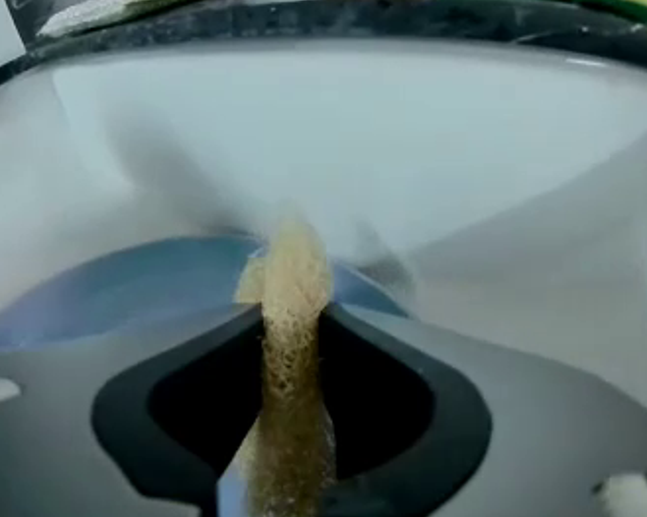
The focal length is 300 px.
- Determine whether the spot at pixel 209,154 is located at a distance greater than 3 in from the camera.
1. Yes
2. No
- 1. Yes
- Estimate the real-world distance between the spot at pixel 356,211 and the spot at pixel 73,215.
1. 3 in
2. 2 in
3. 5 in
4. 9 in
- 4. 9 in
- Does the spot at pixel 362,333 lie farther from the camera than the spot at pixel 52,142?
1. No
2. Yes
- 1. No
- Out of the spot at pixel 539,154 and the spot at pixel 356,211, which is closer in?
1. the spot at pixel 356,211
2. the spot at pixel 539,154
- 2. the spot at pixel 539,154
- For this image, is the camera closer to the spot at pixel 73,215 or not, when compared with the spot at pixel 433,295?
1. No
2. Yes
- 1. No
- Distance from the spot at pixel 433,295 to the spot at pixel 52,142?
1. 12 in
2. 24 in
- 1. 12 in
